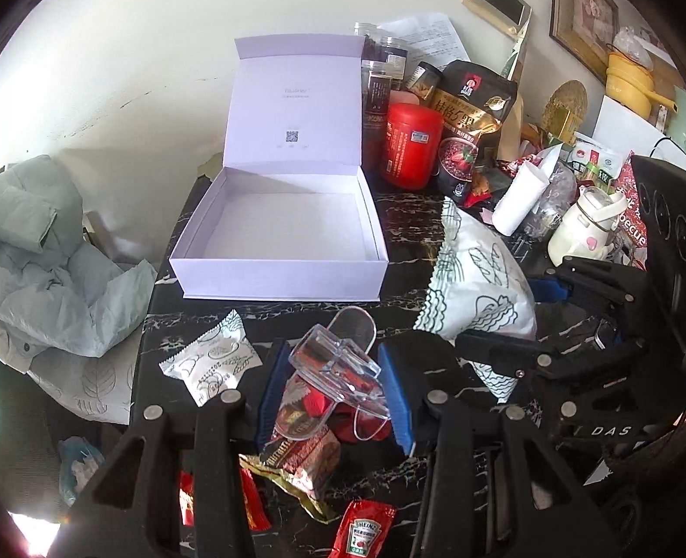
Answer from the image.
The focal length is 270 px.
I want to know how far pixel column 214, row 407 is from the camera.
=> About 68 mm.
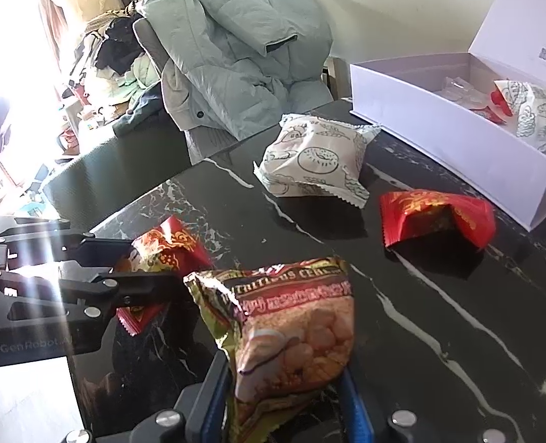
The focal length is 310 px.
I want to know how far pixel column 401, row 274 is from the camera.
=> About 166 mm.
